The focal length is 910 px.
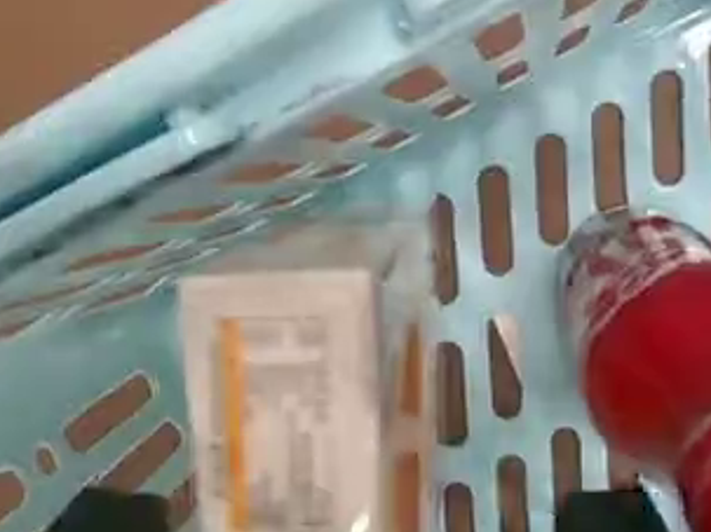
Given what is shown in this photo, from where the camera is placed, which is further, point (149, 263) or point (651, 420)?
point (149, 263)

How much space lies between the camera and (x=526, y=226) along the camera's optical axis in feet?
1.022

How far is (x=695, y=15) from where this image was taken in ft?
0.944

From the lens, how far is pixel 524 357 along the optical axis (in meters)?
0.320

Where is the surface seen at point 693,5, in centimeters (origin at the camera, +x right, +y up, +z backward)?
(11.1, 8.5, -28.5)

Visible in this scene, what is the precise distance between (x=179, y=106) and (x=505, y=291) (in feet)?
0.645

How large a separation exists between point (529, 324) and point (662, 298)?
129mm

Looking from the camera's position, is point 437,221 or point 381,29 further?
point 437,221

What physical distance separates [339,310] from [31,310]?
0.092 meters

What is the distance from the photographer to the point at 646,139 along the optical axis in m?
0.299

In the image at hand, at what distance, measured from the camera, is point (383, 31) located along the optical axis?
0.141 meters

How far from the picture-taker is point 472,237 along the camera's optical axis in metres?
0.315

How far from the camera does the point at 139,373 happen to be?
0.316 meters

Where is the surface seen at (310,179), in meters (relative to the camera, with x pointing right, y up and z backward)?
(-0.012, 0.024, -0.254)

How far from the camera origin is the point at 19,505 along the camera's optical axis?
245 millimetres

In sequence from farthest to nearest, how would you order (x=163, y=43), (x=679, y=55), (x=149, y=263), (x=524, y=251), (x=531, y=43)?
(x=524, y=251) → (x=679, y=55) → (x=149, y=263) → (x=531, y=43) → (x=163, y=43)

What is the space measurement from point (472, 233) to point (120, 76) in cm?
19.3
